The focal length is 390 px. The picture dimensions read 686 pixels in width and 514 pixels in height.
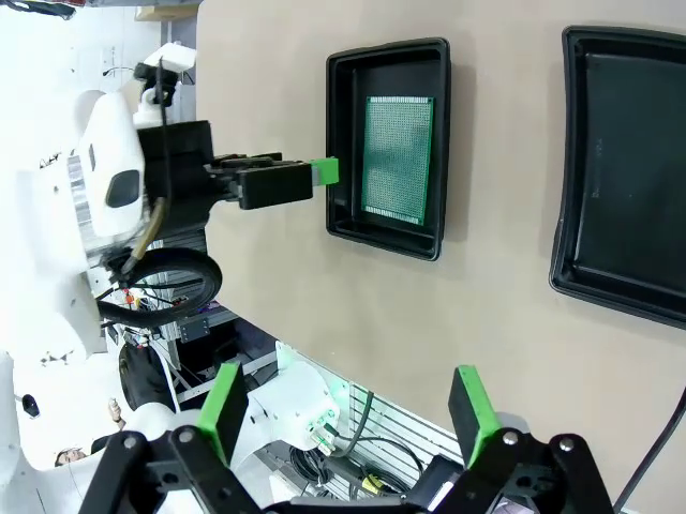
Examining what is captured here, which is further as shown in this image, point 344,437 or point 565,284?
point 344,437

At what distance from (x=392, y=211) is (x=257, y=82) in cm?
28.5

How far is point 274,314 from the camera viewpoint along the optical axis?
1.935 feet

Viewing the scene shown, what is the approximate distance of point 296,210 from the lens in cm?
49.1

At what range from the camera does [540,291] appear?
287 mm

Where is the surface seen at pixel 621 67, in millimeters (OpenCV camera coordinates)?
(196, -141, 192)

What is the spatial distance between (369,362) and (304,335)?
0.123 m

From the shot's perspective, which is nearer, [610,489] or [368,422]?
[610,489]

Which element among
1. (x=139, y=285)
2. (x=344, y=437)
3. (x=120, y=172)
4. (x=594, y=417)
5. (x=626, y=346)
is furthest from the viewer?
(x=139, y=285)

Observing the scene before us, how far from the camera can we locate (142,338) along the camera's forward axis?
68.11 inches

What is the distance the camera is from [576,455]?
8.1 centimetres

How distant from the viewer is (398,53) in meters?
0.297

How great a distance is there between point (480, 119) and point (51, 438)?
3.389 m

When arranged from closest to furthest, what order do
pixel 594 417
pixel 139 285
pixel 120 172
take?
1. pixel 120 172
2. pixel 594 417
3. pixel 139 285

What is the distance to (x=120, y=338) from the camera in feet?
7.456

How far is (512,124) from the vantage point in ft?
0.886

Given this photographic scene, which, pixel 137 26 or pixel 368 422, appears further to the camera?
pixel 137 26

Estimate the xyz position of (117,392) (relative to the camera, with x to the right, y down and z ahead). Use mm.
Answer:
(-1777, 986, 2543)

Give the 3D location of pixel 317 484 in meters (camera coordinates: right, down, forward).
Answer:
(-0.067, 0.573, 0.898)

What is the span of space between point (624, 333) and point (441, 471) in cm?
44.0

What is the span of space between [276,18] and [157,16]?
2.823 meters

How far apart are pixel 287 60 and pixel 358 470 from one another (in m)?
0.757

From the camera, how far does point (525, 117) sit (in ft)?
0.855
